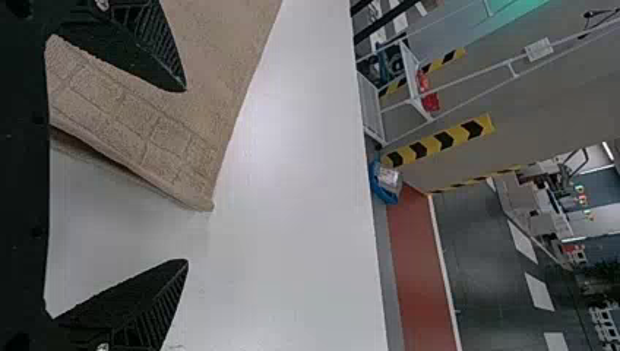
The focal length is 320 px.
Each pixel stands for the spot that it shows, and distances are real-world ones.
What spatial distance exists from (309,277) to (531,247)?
8.334 m

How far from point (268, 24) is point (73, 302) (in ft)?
1.183

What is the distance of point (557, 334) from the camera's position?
19.339 ft

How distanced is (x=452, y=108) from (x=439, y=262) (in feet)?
4.364

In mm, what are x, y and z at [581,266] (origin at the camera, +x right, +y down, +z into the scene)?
(9673, 3366, 11418)

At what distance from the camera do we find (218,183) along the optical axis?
279 mm

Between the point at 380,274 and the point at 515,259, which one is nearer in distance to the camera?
the point at 380,274

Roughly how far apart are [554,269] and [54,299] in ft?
36.571

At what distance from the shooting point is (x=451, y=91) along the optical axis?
222.6 centimetres

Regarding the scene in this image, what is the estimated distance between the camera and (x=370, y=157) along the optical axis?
2353 mm

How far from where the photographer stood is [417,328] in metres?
2.058

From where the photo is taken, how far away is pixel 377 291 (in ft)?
1.331

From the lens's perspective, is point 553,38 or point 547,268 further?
point 547,268

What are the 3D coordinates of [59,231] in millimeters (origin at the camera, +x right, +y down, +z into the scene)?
(-150, 34, 185)

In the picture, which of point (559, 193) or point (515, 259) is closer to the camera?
point (515, 259)

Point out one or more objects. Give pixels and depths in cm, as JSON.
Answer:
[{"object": "towel", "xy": [168, 138], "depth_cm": 24.7}]

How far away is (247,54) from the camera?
0.360 m

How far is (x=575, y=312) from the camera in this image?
346.48 inches
